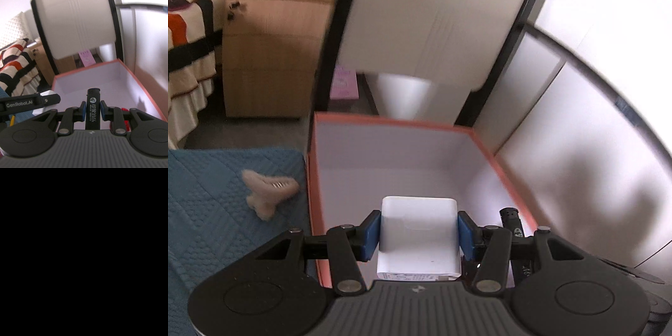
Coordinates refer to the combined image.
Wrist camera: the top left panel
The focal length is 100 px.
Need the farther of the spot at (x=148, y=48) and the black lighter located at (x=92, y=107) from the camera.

Probably the spot at (x=148, y=48).

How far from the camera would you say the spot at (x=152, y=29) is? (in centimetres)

The depth is 19.7 cm.

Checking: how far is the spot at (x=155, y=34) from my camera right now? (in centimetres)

19.3 cm or so.

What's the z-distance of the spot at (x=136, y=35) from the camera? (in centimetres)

It's about 28.7 cm away.

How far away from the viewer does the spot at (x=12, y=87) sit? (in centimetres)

The camera is 58.9 cm from the spot at (x=12, y=87).

